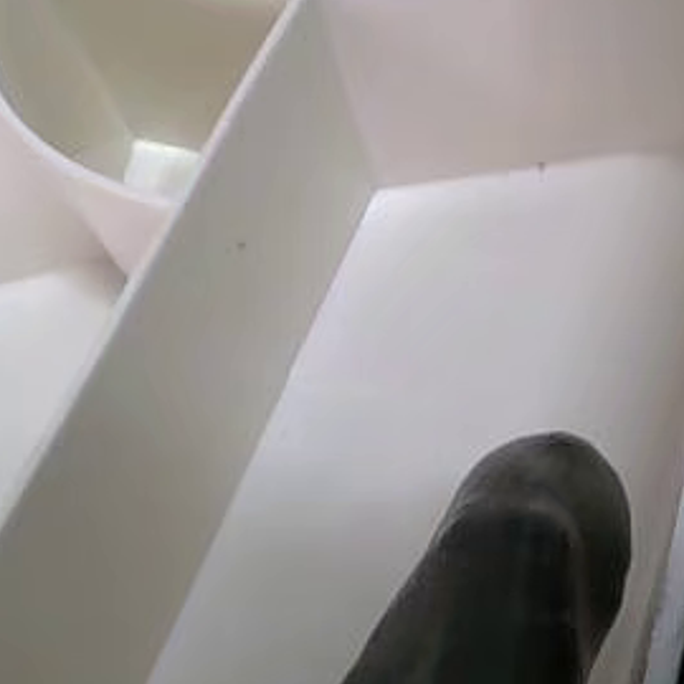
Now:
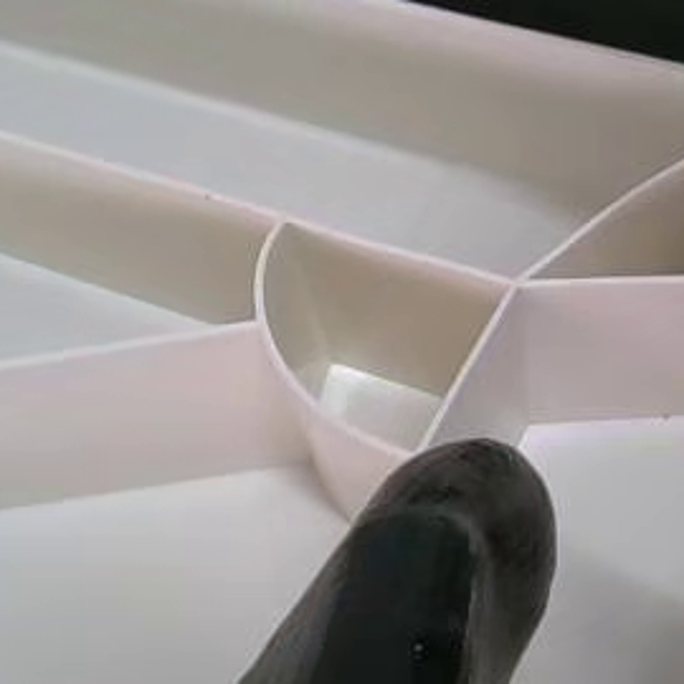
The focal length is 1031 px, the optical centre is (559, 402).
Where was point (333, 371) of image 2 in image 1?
[143, 156]
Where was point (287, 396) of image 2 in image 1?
[74, 182]
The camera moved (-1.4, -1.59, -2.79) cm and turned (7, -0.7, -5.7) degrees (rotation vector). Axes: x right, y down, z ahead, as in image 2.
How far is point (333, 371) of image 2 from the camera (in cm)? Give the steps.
Same point in image 1: (143, 156)
Lens distortion: small
Without the rotation = (143, 156) rotated by (-7, 0.7, 5.7) degrees = (187, 249)
Parallax in x = 187 - 333 = -146 px
Pixels from centre = 187 - 559 = -372 px
Depth = (focal length × move right - pixels from centre × move ahead) / parallax = (1031 × (-1.4) - (-372) × (-2.79)) / (-146) = (-1443.4 - 1037.88) / (-146) = -2481.28 / (-146) = 17.0 cm
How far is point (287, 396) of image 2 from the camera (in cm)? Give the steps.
Same point in image 1: (74, 182)
Lens distortion: small
Without the rotation = (74, 182) rotated by (-7, 0.7, 5.7) degrees = (117, 267)
Parallax in x = 117 - 287 = -170 px
Pixels from centre = 117 - 559 = -442 px
Depth = (focal length × move right - pixels from centre × move ahead) / parallax = (1031 × (-1.4) - (-442) × (-2.79)) / (-170) = (-1443.4 - 1233.18) / (-170) = -2676.58 / (-170) = 15.7 cm
